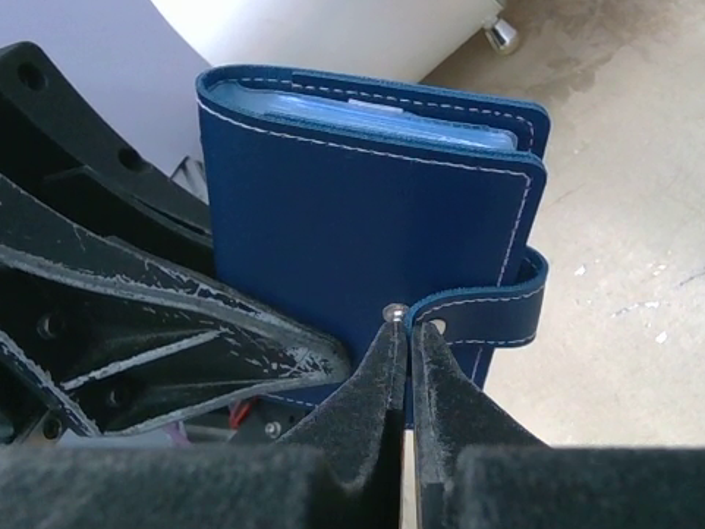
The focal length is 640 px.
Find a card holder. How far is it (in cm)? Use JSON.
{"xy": [375, 178], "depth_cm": 13.3}
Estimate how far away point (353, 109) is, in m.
0.14
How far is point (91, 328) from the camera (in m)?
0.18
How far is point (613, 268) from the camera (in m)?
0.42
